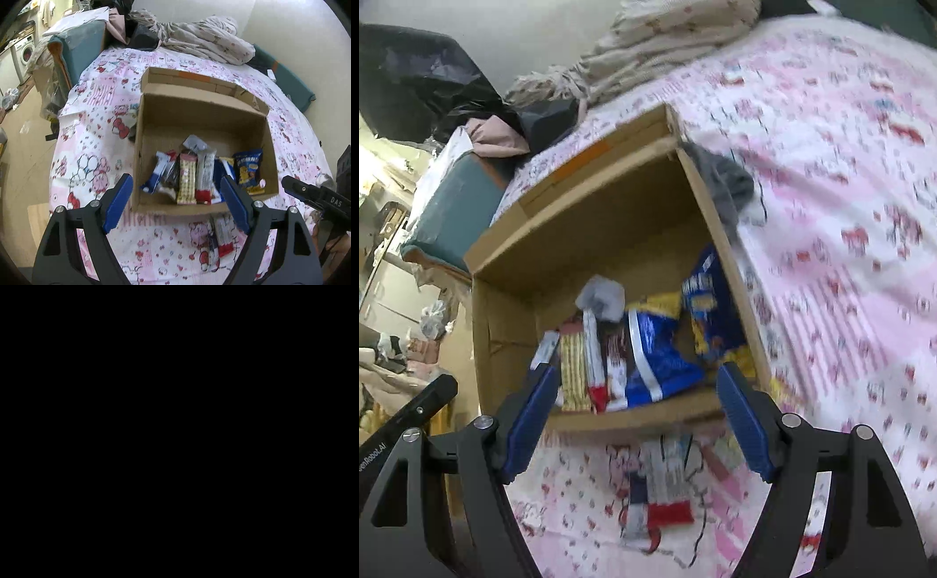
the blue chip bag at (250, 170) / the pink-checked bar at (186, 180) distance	5.9 in
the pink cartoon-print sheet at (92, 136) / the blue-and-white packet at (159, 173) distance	7.8 in
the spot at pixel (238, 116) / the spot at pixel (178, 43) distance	30.9 in
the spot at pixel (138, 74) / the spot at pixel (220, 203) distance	19.5 in
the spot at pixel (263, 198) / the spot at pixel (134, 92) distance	17.9 in
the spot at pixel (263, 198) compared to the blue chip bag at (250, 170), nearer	The spot at pixel (263, 198)
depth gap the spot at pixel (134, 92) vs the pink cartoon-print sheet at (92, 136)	4.6 in
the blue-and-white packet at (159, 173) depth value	9.2 in
